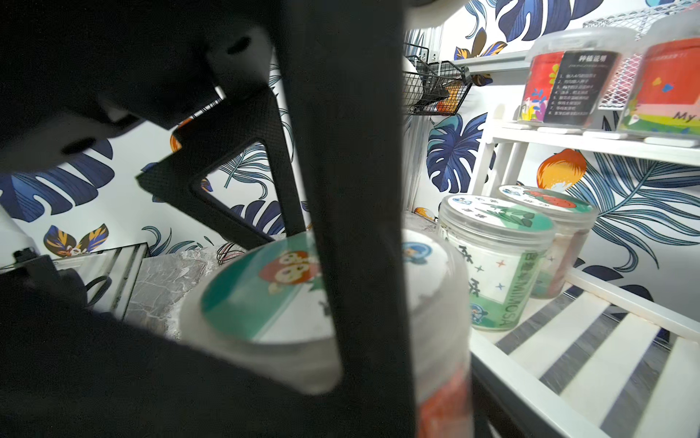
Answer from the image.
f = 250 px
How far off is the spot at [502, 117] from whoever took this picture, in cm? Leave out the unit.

24.2

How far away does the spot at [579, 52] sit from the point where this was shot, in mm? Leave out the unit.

193

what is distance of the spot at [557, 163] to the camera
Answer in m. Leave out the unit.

0.489

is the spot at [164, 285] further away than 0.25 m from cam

yes

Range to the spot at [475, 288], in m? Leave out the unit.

0.197

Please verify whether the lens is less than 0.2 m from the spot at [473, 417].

yes

